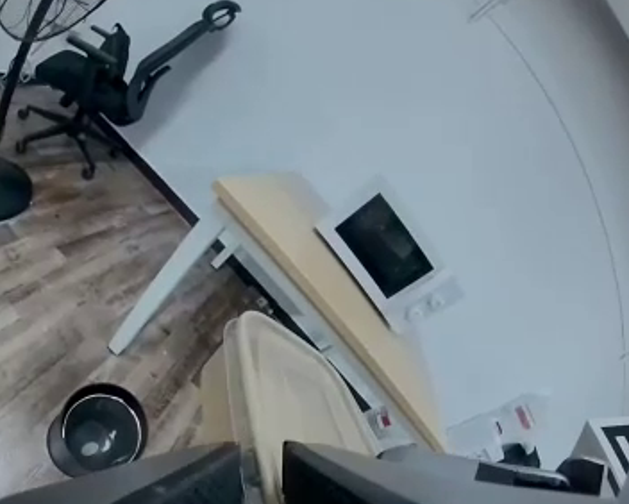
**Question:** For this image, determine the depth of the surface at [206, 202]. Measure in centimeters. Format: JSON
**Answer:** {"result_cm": 188}

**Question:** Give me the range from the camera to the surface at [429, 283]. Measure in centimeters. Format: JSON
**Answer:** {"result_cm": 86}

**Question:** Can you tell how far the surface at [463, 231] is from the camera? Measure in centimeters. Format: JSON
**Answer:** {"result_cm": 171}

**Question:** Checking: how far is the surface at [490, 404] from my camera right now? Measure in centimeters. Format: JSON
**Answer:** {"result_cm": 197}

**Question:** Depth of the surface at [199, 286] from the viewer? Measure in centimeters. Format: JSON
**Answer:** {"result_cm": 156}

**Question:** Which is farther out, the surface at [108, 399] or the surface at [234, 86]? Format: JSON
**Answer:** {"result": "surface at [234, 86]"}

